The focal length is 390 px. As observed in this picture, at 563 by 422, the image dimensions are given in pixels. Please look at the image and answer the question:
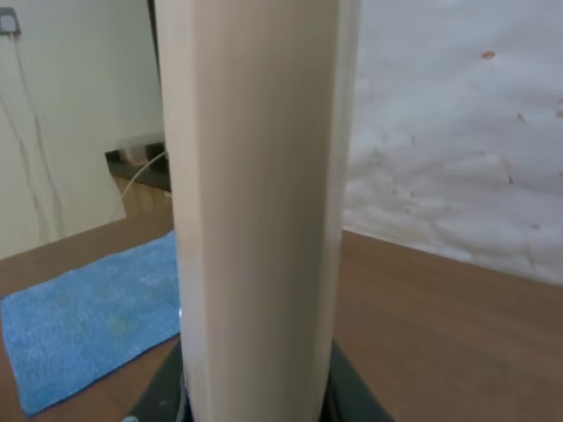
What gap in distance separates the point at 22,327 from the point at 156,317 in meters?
0.18

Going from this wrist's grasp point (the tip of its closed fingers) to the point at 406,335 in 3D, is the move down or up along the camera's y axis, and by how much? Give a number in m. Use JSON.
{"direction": "down", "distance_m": 0.093}

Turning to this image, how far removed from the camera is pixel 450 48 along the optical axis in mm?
455

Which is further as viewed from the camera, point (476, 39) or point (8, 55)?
point (8, 55)

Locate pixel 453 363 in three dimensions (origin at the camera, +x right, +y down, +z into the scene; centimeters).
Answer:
(15.0, 13.5, 34.7)

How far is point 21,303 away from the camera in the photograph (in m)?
0.53

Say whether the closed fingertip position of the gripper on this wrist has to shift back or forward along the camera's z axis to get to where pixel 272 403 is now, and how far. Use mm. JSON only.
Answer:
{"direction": "back", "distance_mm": 40}

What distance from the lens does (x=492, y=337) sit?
37.4cm

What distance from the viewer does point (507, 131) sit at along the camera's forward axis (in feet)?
1.43

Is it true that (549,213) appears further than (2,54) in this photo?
No

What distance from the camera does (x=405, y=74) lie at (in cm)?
50.2

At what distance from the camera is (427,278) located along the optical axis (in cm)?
48.0

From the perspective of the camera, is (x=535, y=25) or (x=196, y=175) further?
(x=535, y=25)

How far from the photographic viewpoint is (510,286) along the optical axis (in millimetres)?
446

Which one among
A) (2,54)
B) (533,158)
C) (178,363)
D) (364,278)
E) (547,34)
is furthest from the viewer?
(2,54)

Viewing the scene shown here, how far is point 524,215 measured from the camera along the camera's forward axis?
17.45 inches

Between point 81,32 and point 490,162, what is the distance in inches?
65.88

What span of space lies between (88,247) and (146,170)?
2.401 feet

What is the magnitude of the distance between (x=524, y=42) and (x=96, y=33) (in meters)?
1.67

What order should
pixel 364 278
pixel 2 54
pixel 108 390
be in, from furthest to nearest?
pixel 2 54
pixel 364 278
pixel 108 390

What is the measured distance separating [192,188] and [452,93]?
0.48 m

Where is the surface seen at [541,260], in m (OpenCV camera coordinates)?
(0.286, 0.055, 0.444)

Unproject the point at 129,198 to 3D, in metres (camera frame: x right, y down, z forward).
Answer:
(-0.646, -0.052, 1.585)

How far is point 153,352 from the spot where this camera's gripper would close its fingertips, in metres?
0.35

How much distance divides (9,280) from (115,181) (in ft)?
3.85

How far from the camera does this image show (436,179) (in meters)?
0.51

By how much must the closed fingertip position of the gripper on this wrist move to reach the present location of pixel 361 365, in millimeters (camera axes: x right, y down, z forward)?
(80, 111, 258)
